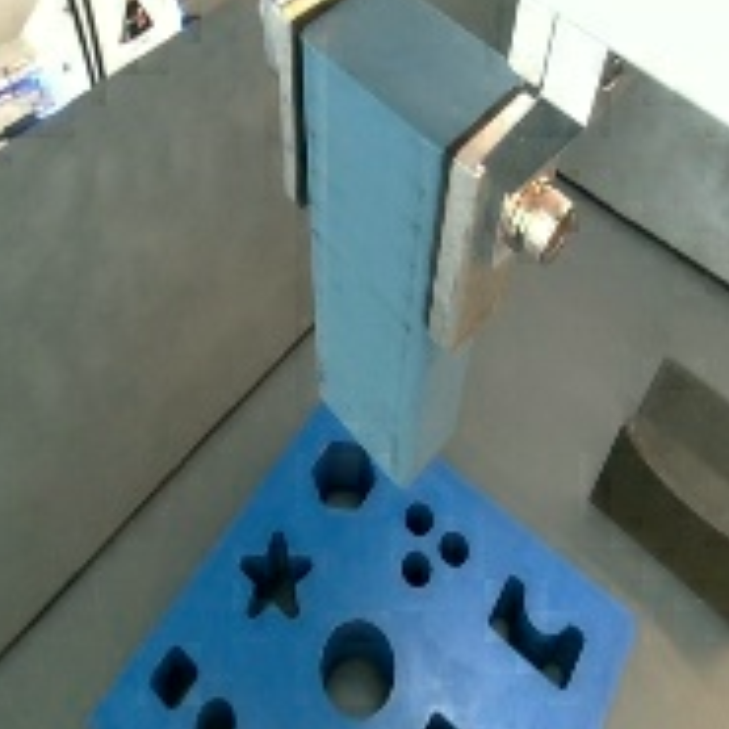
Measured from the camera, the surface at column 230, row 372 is 0.49 m away.
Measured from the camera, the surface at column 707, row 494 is 0.47 m away.
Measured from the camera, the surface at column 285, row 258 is 0.52 m away.
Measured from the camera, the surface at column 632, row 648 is 0.41 m away.
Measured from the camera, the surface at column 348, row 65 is 0.12 m away.
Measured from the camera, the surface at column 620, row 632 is 0.36 m away.
